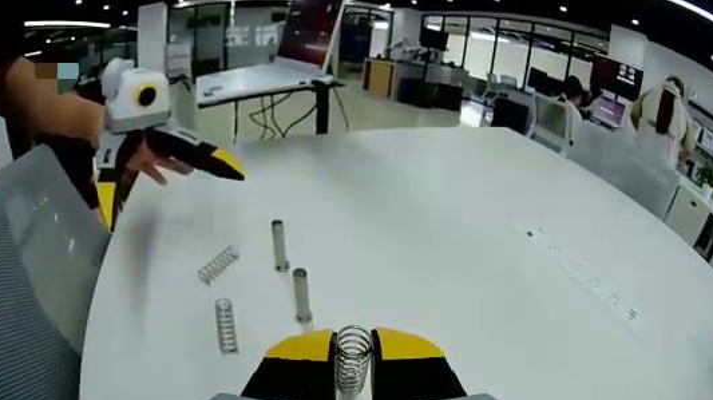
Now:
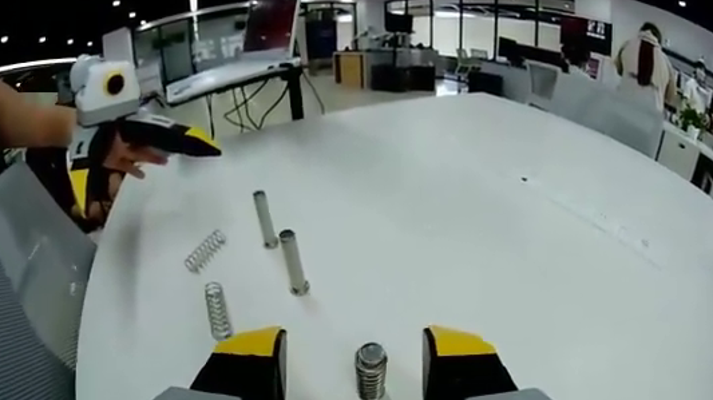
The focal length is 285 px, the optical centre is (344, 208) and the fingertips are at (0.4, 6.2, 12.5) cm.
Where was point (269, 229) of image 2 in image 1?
[282, 254]
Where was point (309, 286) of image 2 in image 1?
[312, 317]
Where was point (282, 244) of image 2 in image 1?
[294, 281]
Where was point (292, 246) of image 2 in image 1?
[303, 283]
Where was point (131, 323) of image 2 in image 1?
[140, 324]
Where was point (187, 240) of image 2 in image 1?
[202, 250]
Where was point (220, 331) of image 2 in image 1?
[227, 346]
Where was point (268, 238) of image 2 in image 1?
[279, 262]
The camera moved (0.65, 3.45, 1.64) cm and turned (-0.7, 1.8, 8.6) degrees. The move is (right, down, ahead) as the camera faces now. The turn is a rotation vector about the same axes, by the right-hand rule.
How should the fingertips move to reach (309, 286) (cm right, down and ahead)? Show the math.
Match in image 1: (312, 317)
Lens distortion: too large to triangulate
Estimated depth ≈ 22.7 cm
Right of the camera ≈ -2.8 cm
Down from the camera ≈ 6.5 cm
From the fingertips = (right, down, depth) - fingertips = (-2.8, 6.5, 22.7) - (0.4, 6.2, 12.5) = (-3.2, 0.3, 10.2) cm
Is that point where the fingertips would close? no
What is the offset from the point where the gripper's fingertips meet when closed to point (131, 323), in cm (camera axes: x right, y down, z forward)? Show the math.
Match in image 1: (140, 324)
Lens distortion: too large to triangulate
Estimated depth ≈ 18.7 cm
Right of the camera ≈ -19.1 cm
Down from the camera ≈ 10.3 cm
From the fingertips = (right, down, depth) - fingertips = (-19.1, 10.3, 18.7) - (0.4, 6.2, 12.5) = (-19.5, 4.1, 6.2) cm
Is that point where the fingertips would close? no
